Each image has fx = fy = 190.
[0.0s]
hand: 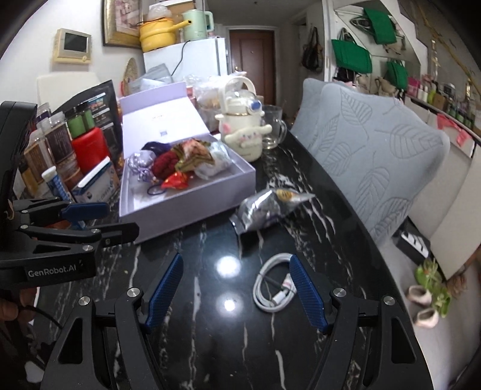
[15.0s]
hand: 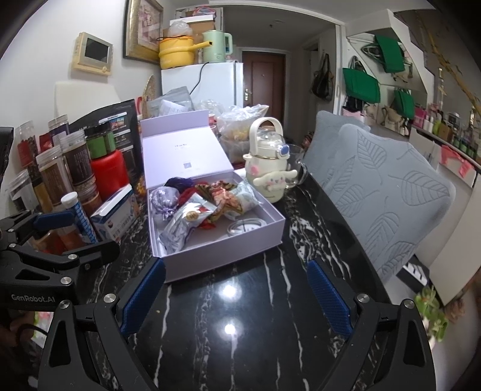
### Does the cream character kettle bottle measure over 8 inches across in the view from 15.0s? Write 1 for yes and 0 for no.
0

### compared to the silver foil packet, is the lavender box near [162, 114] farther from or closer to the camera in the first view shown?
farther

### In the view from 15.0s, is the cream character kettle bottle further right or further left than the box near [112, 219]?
right

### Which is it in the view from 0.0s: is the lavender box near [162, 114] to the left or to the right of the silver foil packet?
left

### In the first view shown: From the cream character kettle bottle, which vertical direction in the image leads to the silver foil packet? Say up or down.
down

